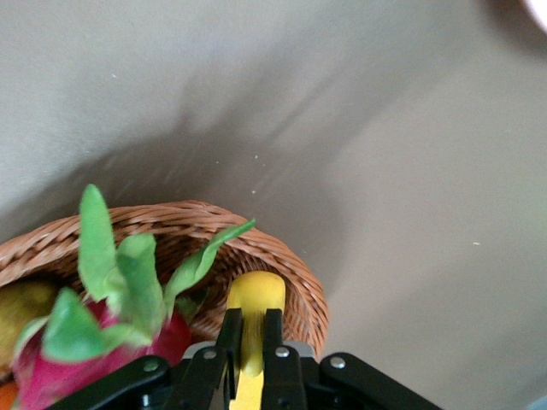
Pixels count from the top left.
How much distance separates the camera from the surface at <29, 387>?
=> 7.6 inches
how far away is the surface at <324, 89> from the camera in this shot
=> 9.0 inches
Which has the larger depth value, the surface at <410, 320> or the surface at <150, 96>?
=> the surface at <410, 320>
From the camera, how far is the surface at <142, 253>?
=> 5.6 inches
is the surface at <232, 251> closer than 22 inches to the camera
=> yes
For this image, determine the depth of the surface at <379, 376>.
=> 4.0 inches
